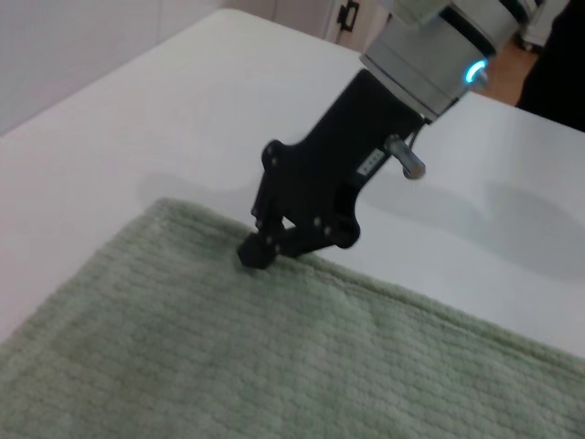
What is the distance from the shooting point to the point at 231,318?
33.8cm

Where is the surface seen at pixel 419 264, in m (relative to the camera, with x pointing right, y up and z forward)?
(0.101, -0.033, 0.425)

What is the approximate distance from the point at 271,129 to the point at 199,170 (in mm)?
106

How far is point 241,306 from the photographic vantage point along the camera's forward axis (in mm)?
347

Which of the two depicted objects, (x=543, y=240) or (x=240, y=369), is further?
(x=543, y=240)

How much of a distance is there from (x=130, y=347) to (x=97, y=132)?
0.23 m

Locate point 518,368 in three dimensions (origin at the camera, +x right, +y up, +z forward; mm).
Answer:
(144, -91, 349)

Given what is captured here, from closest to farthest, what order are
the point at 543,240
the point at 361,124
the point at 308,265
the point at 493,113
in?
the point at 361,124, the point at 308,265, the point at 543,240, the point at 493,113

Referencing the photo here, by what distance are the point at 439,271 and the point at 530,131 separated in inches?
12.52

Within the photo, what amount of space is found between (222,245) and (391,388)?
0.14 metres

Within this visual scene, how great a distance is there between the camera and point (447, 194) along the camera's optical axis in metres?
0.51

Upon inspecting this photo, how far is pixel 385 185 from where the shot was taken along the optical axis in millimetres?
502

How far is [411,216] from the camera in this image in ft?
1.55

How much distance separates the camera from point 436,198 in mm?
502

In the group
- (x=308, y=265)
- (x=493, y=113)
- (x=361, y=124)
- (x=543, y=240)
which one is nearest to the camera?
(x=361, y=124)

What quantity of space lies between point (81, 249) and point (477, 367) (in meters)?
0.26

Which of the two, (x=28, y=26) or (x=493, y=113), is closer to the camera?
(x=28, y=26)

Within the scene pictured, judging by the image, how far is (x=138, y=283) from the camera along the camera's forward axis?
34.5 centimetres

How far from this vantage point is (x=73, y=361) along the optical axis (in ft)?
0.97

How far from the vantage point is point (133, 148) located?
466mm

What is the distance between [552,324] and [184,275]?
10.38 inches

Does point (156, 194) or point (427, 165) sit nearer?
point (156, 194)

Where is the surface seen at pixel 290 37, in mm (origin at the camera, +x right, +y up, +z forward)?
(5, 240, 726)
